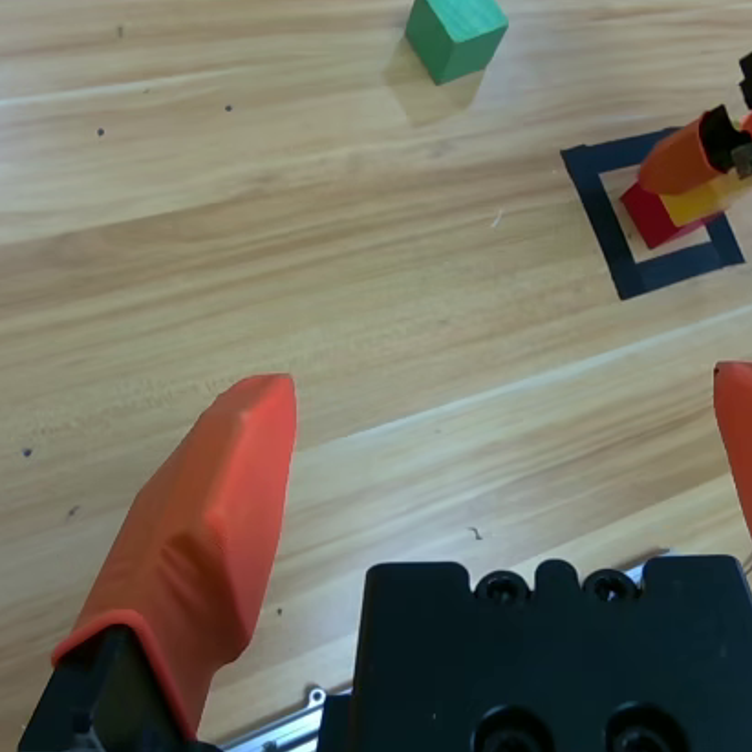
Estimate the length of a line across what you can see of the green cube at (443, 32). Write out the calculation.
Real size ≈ 5.5 cm
Endpoints: (415, 51), (494, 1)
Size in the image = √((494 - 415)² + (51 - 1)²) = 93 px
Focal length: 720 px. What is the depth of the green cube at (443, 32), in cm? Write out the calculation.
Distance = focal length · real size / size in the image = 720 · 5.5 / 93 = 42.6 cm
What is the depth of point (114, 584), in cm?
8.6
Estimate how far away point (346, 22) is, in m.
0.432
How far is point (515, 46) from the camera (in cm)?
46.4
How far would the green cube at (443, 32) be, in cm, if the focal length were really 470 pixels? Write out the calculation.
Distance = focal length · real size / size in the image = 470 · 5.5 / 93 = 27.8 cm
